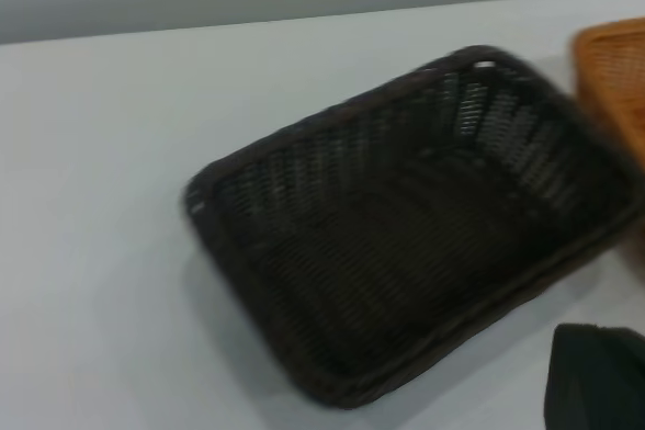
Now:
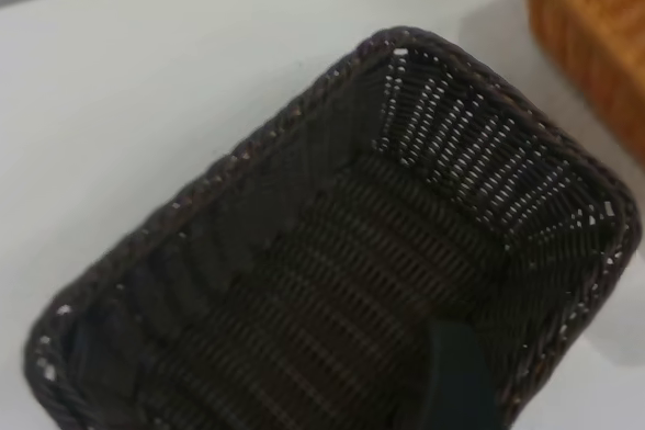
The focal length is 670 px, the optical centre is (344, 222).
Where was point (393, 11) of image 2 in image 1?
hidden
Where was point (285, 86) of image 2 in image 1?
hidden
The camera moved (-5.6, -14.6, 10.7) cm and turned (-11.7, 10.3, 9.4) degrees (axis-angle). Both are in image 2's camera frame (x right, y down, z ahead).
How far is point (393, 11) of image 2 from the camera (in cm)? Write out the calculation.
In image 1: hidden, so can't triangulate
Depth: about 60.3 cm
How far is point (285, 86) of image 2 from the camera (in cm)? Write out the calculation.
In image 1: hidden, so can't triangulate
Depth: about 54.3 cm
